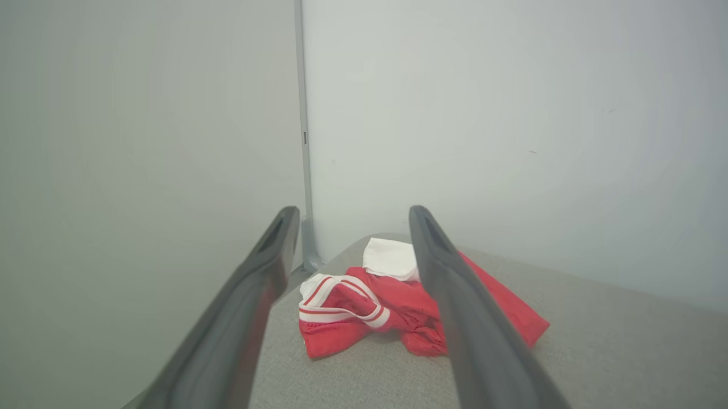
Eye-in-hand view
Tell me the distance from the viewpoint to the surface at (587,236). (in cm) Use a full sentence.
Answer: The z-distance from the camera to the surface at (587,236) is 56.5 cm.
In this picture, how far from the camera is the surface at (107,172) (cm)? Use a full sentence.
Answer: From where the picture was taken, the surface at (107,172) is about 46.0 cm away.
I want to know how far the surface at (117,305) is from the camera. (in cm) Use a full sentence.
Answer: The distance between the camera and the surface at (117,305) comes out to 51.0 cm.
Give the depth of the surface at (292,383) relative to the camera. (in cm) Use a full sentence.
Answer: The distance from the camera to the surface at (292,383) is 27.9 cm.
What's the camera depth reading for the surface at (230,42) (cm)? Use a full sentence.
Answer: Seen from the camera, the surface at (230,42) lies at a depth of 60.4 cm.
